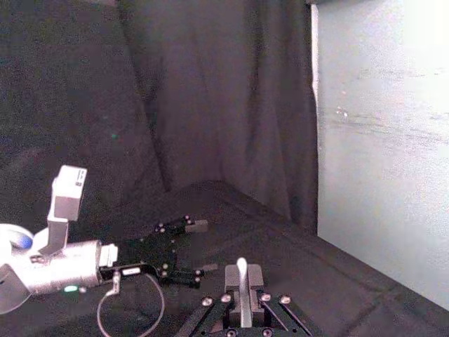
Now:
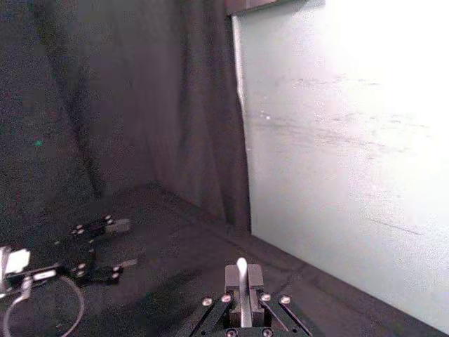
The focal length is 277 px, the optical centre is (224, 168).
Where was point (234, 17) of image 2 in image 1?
[314, 5]
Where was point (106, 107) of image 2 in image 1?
[179, 103]
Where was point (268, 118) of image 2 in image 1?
[345, 115]
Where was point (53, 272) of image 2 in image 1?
[139, 269]
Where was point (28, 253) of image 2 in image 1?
[116, 247]
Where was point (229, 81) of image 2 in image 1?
[303, 76]
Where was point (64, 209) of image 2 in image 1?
[137, 201]
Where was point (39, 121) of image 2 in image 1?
[120, 118]
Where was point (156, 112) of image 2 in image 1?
[226, 109]
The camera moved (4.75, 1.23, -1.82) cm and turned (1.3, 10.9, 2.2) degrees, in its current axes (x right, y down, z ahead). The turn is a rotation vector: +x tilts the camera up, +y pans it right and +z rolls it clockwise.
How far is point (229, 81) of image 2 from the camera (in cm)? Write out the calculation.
Same point in image 1: (303, 76)
Lens distortion: small
Corrected for the turn = (303, 76) rotated by (-1.3, -10.9, -2.2) degrees = (245, 84)
Parallax in x = 245 - 229 = 16 px
Pixels from centre = 245 - 224 = 21 px
Depth = (focal length * move right - pixels from centre * move ahead) / parallax = (277 * 4.75 - 21 * (-1.82)) / 16 = (1315.75 - (-38.22)) / 16 = 1353.97 / 16 = 84.6 cm
